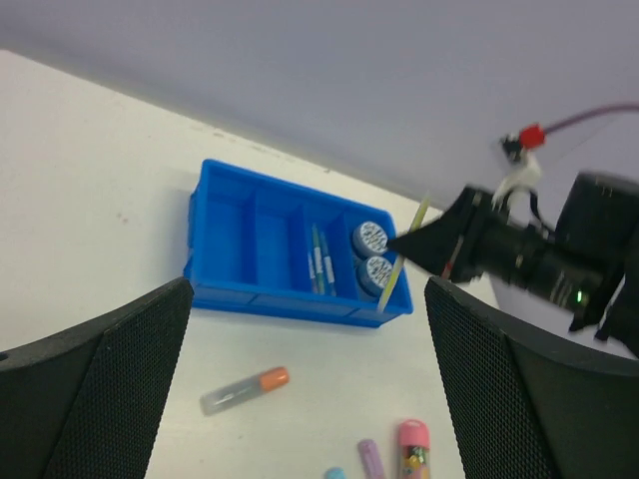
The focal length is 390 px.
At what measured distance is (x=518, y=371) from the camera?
0.267 feet

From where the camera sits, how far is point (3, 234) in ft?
1.457

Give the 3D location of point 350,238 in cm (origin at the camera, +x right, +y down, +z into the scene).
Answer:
(4.4, -0.8, 68.6)

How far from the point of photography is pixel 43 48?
590 mm

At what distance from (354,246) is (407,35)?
1.154ft

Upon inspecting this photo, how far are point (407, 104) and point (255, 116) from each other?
28.9cm

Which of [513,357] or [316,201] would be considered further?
[316,201]

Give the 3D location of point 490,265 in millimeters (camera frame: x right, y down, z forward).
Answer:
(155, 22, 363)

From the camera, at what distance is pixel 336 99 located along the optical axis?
27.94 inches

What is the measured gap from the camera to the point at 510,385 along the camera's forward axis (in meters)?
0.085

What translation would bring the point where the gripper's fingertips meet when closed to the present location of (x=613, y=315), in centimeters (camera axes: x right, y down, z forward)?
(22.7, 3.1, 14.4)

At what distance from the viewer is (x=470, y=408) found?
107 mm

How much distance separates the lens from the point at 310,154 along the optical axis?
2.649 ft

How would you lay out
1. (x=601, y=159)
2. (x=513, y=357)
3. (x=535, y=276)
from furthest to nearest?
(x=601, y=159) > (x=535, y=276) > (x=513, y=357)

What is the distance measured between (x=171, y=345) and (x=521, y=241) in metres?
0.315

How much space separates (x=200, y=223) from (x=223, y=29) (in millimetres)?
314

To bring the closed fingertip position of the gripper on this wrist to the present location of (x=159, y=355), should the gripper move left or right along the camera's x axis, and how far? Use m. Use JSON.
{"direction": "left", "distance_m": 0.044}

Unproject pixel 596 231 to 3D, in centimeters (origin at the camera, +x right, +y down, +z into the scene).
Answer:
(20.9, -0.9, 29.7)

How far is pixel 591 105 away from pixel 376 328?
62.0 cm

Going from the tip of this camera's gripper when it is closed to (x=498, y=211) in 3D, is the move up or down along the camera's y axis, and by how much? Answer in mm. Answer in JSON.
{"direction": "up", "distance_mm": 54}

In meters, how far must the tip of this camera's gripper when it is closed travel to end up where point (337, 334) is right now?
0.489

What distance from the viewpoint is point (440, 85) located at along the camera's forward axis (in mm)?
702

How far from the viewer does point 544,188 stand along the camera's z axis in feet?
3.021

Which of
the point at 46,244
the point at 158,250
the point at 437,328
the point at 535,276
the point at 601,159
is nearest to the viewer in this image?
the point at 437,328

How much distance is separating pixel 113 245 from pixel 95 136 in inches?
7.32

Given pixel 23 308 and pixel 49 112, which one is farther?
pixel 49 112

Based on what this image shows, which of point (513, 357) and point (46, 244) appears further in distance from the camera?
point (46, 244)
